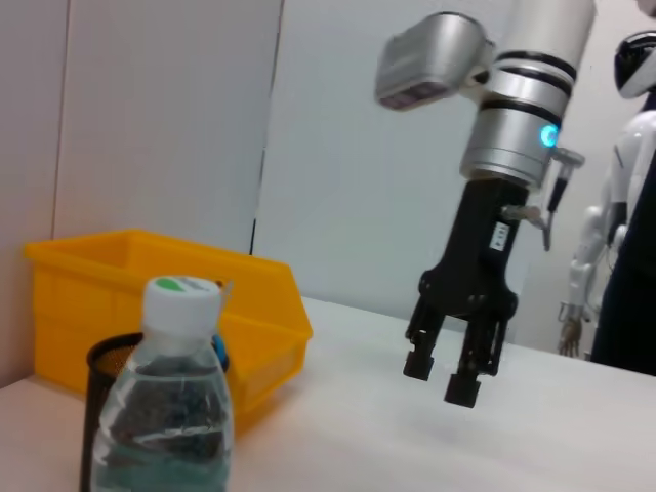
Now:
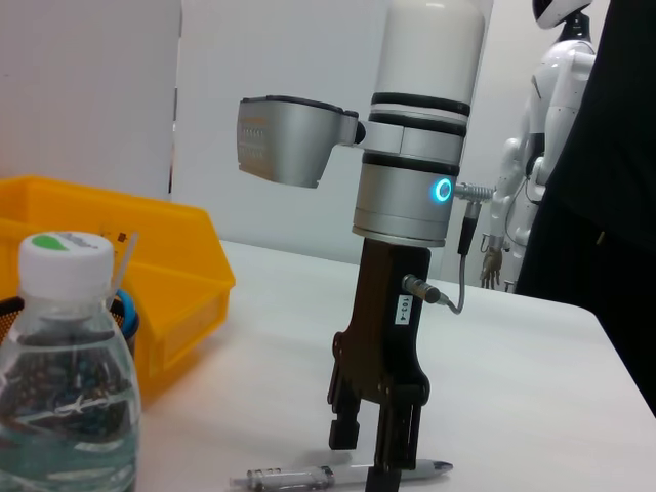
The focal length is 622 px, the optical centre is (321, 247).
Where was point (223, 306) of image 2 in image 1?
[301, 357]
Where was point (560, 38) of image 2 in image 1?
[643, 108]
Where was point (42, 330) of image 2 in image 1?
[157, 361]
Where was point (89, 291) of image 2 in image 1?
[200, 328]
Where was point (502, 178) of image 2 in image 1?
[583, 247]
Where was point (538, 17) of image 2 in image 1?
[620, 88]
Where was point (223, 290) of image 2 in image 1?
[301, 341]
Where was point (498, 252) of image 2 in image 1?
[578, 322]
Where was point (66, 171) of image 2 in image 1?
[163, 225]
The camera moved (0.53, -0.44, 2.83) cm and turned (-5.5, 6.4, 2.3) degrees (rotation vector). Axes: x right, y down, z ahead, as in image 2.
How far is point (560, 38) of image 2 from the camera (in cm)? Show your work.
Same point in image 1: (643, 108)
Lens distortion: small
Without the rotation = (643, 108) rotated by (5.5, -6.4, -2.3) degrees = (560, 41)
Parallax in y = 41 - 38 = 3 px, too small to triangulate
Depth ~ 195.9 cm
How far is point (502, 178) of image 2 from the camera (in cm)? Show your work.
Same point in image 1: (583, 247)
Lens distortion: small
Without the rotation = (583, 247) rotated by (5.5, -6.4, -2.3) degrees = (504, 179)
Parallax in x = 504 - 502 = 2 px, too small to triangulate
Depth ~ 230.1 cm
